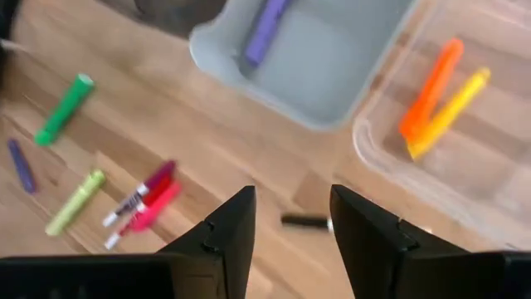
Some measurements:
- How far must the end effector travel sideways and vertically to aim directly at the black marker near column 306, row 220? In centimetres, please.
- Lining up the fingers on the black marker near column 306, row 220 means moving them 3 cm right and 11 cm down.
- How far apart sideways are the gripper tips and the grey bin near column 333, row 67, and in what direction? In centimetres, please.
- In the left-right direction, the grey bin near column 333, row 67 is displaced from the claw by 5 cm right.
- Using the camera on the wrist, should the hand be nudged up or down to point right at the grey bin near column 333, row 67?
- In the camera picture, the vertical way to aim at the grey bin near column 333, row 67 is up.
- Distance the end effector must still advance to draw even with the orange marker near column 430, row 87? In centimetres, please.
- The approach depth from the fingertips to the orange marker near column 430, row 87 is about 13 cm.
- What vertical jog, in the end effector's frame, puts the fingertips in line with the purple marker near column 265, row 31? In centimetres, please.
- The up/down move of the end effector in its own frame that lines it up with the purple marker near column 265, row 31 is 7 cm up.
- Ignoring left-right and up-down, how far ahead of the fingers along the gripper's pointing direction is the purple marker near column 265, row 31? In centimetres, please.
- The approach depth from the fingertips to the purple marker near column 265, row 31 is about 19 cm.
